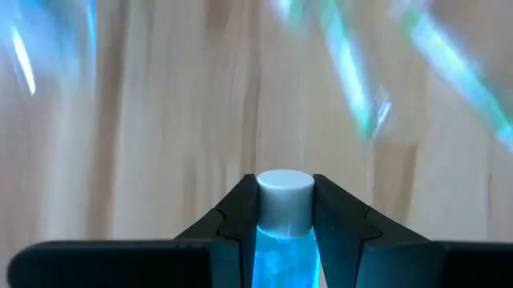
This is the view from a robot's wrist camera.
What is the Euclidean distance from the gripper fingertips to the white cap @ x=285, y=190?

Roughly 2.3 cm.

